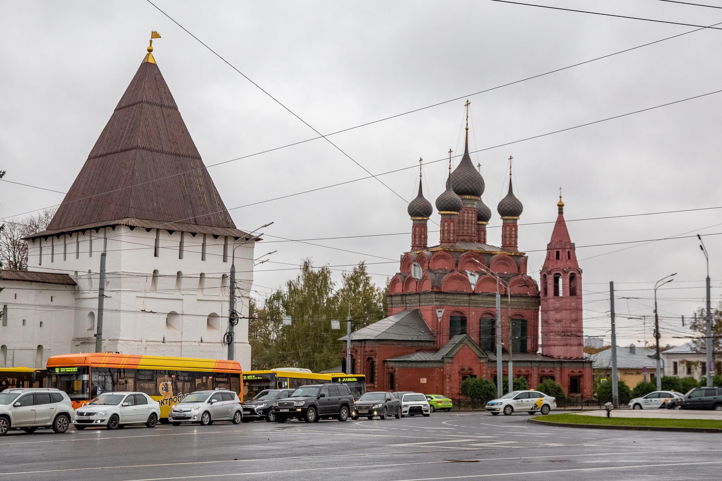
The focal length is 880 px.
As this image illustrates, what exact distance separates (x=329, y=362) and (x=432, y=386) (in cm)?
1253

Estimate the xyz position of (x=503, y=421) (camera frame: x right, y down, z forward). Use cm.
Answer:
(555, 707, 3455)

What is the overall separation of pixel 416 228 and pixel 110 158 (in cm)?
2885

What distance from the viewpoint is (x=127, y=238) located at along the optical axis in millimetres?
47544

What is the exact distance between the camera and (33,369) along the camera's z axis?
3529cm

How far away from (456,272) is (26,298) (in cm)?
3248

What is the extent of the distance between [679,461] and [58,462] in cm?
1056

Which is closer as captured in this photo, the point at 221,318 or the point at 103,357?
the point at 103,357

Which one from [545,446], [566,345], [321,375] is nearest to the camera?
[545,446]

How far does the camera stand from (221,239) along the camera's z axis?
170 ft

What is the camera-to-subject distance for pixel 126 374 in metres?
32.3

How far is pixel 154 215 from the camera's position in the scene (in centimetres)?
4924

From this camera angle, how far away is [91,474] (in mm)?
12773

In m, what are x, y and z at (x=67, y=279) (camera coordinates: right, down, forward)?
(-16.25, 2.17, 48.94)

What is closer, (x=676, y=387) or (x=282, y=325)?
(x=676, y=387)

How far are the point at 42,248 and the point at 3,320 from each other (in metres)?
9.35

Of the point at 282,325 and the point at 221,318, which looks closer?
the point at 221,318

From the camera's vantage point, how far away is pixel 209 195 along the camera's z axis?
174 feet

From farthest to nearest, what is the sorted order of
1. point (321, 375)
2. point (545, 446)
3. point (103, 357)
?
point (321, 375), point (103, 357), point (545, 446)

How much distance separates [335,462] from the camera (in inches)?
596

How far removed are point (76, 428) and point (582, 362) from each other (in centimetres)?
4882

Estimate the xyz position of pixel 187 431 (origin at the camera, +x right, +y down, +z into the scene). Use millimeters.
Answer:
(-4888, 5390, 24917)

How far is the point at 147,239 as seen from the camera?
48391mm
